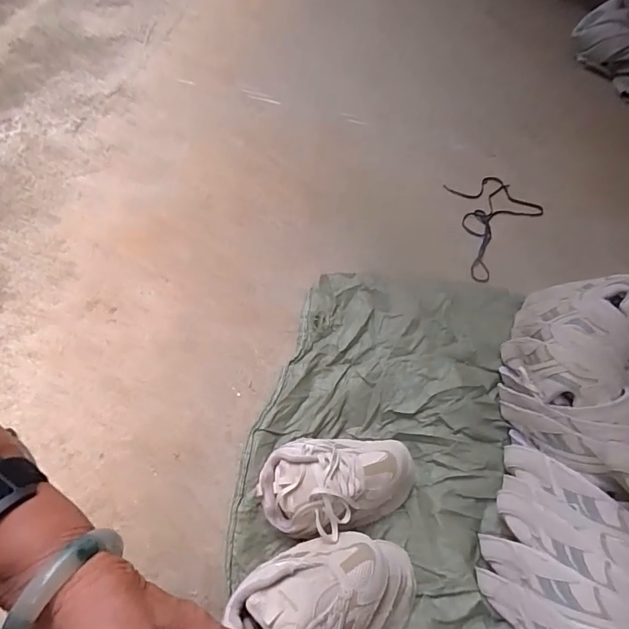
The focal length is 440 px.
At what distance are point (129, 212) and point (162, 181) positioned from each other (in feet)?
0.44

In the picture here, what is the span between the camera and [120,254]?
100.0cm

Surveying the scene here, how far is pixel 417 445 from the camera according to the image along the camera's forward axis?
72.6 cm

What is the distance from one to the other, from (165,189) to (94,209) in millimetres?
177

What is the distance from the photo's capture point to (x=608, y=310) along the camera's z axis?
69.4 cm

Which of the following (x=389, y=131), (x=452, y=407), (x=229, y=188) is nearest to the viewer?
(x=452, y=407)

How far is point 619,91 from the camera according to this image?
1.65m

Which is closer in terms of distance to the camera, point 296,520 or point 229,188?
point 296,520

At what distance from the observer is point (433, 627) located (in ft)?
1.91

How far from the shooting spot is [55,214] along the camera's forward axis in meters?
1.08

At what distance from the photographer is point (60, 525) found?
0.23 metres

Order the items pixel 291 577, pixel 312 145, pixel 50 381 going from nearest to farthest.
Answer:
pixel 291 577 → pixel 50 381 → pixel 312 145

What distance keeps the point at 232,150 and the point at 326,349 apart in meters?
0.82

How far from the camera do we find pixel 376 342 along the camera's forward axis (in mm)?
818

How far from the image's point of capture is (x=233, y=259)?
101.1 centimetres

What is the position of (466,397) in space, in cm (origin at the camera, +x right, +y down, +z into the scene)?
(25.8, 14.0, 74.6)

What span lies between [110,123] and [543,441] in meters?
1.42

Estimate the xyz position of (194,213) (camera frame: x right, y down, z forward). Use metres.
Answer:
(-0.296, -0.249, 1.083)

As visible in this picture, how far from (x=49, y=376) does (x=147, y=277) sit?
27.6cm

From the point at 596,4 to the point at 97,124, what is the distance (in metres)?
1.99

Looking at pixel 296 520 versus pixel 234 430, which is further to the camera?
pixel 234 430

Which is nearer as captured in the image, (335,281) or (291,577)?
(291,577)

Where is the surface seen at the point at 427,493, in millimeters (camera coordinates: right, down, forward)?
(175, 275, 675)
